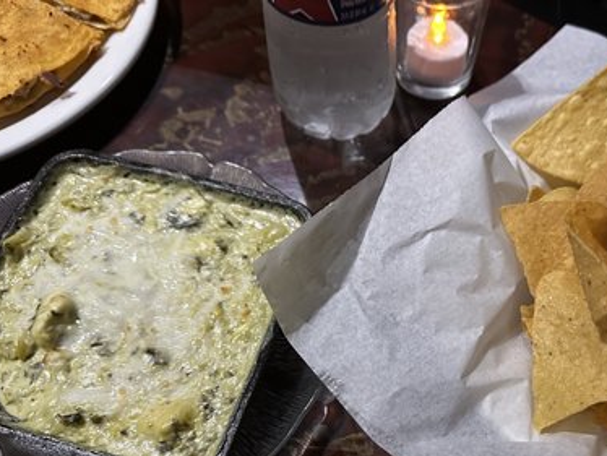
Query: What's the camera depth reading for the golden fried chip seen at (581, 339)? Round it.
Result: 57 cm
